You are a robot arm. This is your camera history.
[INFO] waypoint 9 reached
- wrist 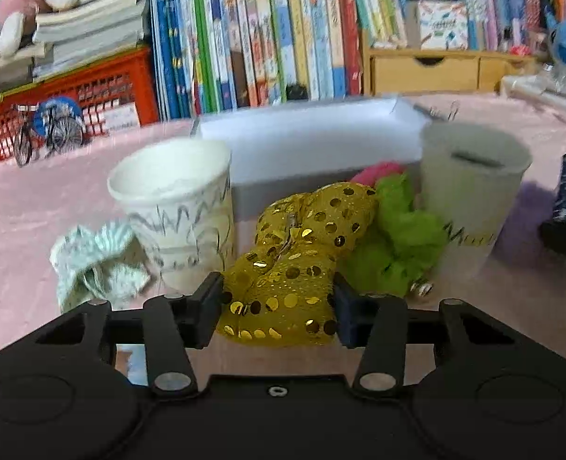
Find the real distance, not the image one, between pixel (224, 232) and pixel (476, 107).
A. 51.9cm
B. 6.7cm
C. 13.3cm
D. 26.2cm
A

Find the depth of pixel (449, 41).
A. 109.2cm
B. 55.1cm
B

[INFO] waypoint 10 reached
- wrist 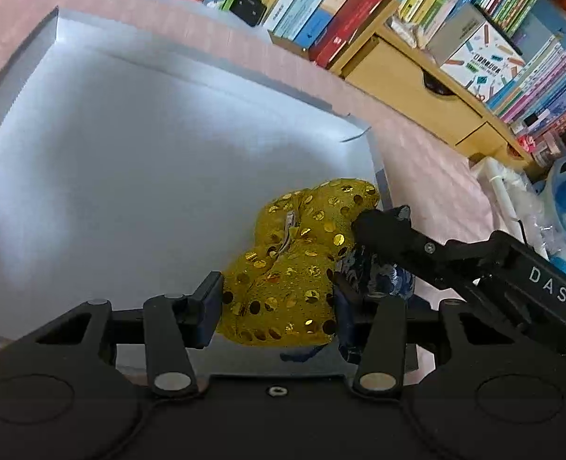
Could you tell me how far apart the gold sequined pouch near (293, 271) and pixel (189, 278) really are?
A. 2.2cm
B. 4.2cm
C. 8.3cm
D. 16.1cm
C

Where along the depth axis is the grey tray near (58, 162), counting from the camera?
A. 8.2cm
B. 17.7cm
B

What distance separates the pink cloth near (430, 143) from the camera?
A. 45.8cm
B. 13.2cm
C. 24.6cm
A

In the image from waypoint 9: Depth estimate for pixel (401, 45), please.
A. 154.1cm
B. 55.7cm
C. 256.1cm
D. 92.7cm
B

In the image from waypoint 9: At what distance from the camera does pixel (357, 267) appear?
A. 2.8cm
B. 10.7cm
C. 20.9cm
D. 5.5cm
C

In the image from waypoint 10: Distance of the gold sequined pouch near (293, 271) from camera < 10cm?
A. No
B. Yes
A

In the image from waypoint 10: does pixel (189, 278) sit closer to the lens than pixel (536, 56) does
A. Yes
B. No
A

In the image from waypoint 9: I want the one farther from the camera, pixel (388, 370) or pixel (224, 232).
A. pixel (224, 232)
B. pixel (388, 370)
A

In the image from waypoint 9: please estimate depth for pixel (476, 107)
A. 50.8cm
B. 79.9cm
A

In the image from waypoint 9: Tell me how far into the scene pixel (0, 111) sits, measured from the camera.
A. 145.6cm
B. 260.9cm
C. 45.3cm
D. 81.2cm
C

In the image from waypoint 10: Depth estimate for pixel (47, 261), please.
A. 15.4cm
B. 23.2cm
A

